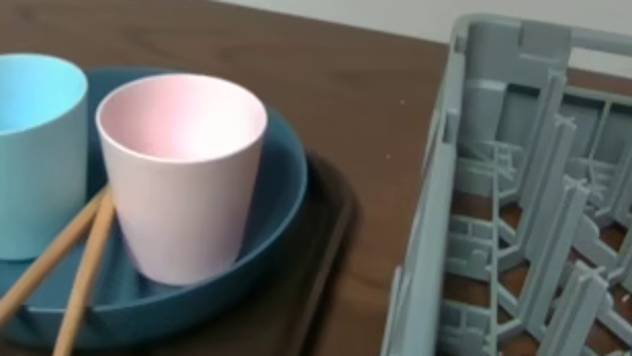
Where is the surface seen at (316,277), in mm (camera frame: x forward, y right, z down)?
(343, 0, 49)

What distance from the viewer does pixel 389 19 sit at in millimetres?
600

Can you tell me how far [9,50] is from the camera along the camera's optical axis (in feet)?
1.70

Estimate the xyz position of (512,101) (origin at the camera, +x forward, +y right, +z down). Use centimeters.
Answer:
(41.0, 12.1, -4.8)

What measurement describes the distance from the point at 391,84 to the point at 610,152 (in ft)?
0.58

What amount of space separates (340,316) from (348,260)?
0.04 metres

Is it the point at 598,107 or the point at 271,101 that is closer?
the point at 598,107

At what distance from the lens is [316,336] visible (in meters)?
0.32

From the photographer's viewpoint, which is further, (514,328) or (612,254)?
(612,254)

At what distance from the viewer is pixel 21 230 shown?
1.008 feet

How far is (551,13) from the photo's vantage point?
0.56 m

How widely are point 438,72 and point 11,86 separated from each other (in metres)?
0.34

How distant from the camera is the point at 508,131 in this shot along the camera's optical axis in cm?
42.2

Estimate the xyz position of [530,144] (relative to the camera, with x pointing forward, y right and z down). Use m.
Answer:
(0.409, 0.131, -0.021)

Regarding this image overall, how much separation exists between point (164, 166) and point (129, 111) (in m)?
0.06

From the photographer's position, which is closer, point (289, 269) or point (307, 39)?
point (289, 269)

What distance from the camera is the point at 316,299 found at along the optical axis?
329 mm

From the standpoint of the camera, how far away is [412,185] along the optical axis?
420 mm

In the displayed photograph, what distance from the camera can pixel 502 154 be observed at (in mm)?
423

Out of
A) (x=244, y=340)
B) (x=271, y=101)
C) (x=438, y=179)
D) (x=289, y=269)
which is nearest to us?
(x=438, y=179)

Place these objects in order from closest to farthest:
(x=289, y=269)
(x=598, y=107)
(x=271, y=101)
(x=289, y=269) < (x=598, y=107) < (x=271, y=101)

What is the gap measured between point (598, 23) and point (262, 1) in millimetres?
300

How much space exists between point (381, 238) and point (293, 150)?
0.227 feet
